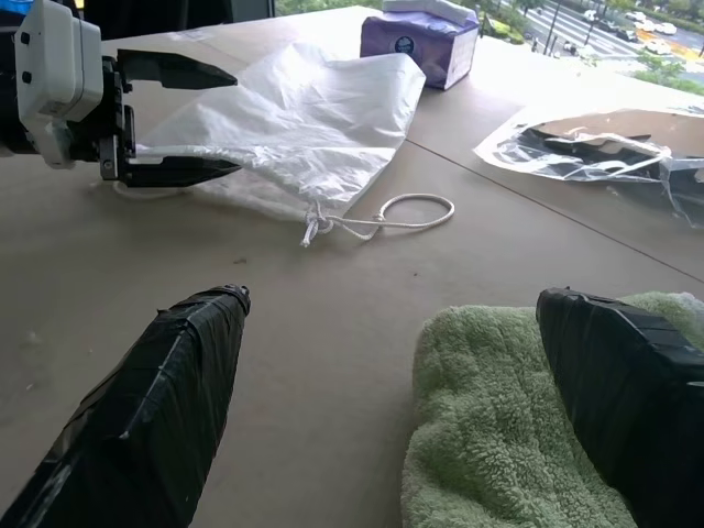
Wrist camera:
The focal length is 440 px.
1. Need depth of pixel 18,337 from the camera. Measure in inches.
8.3in
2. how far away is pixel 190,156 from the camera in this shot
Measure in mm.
279mm
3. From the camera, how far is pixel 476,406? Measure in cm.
14.4cm
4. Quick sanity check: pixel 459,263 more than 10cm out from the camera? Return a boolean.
true
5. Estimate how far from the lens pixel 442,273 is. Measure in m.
0.253m
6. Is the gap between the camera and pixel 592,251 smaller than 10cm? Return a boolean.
false
